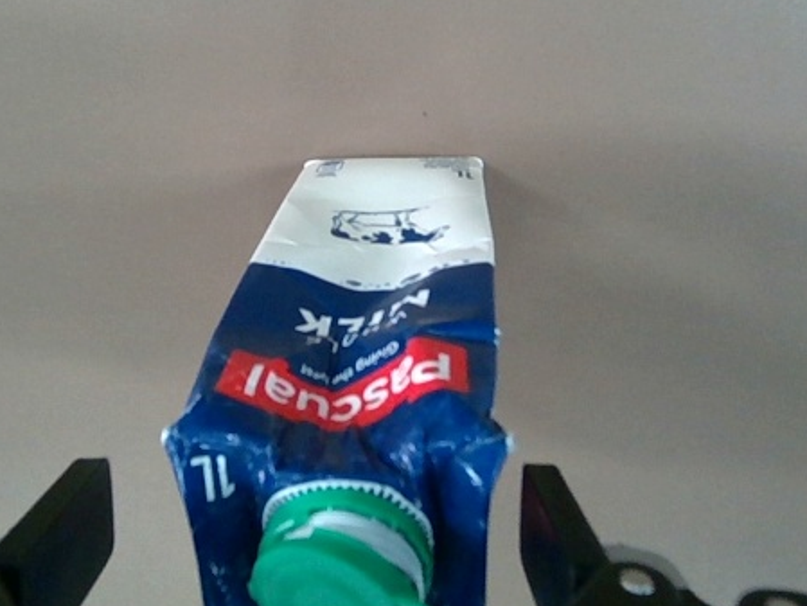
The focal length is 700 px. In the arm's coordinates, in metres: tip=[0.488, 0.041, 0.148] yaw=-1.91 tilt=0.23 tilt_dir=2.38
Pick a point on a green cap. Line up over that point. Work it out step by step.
Green cap: pixel (342, 570)
Spot straight below the gripper: (323, 480)
Offset right in the picture ≈ 0.010 m
Offset up in the picture ≈ 0.022 m (as if seen from straight overhead; perspective puts the point's pixel below the landing spot)
Picture right, in the arm's axes = (cos(yaw), sin(yaw)) = (cos(-1.91), sin(-1.91)) = (-0.333, -0.943)
Picture up, in the arm's axes = (-sin(yaw), cos(yaw)) = (0.943, -0.333)
Move = offset right * picture right + offset up * picture up = 0.010 * (-0.333, -0.943) + 0.022 * (0.943, -0.333) = (0.017, -0.017) m
New position = tip + move = (0.488, 0.041) + (0.017, -0.017) = (0.505, 0.024) m
Length of the move = sqrt(0.017^2 + (-0.017)^2) = 0.024 m
Lined up already (within 0.02 m)? 0.024 >= 0.02, so no
